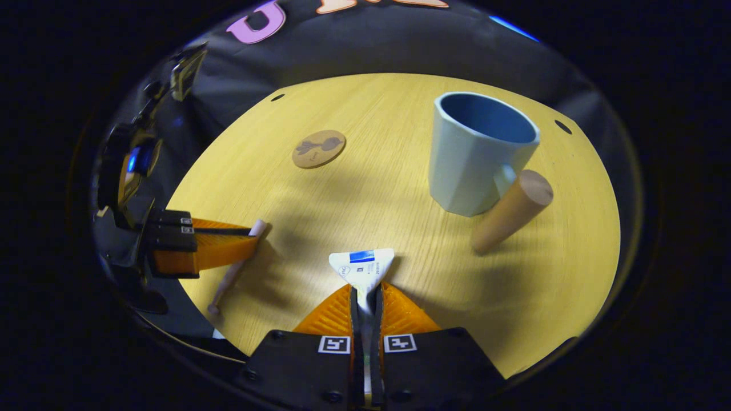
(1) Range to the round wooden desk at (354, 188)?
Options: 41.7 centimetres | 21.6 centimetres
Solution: 21.6 centimetres
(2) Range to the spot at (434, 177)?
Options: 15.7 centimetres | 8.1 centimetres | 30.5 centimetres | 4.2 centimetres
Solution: 15.7 centimetres
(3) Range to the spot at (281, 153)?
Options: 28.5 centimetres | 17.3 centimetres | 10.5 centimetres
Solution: 28.5 centimetres
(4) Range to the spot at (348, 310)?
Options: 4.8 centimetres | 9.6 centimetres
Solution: 9.6 centimetres
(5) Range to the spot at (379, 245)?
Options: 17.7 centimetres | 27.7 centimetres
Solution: 17.7 centimetres
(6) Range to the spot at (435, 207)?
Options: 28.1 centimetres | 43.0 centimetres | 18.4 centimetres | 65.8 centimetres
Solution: 18.4 centimetres
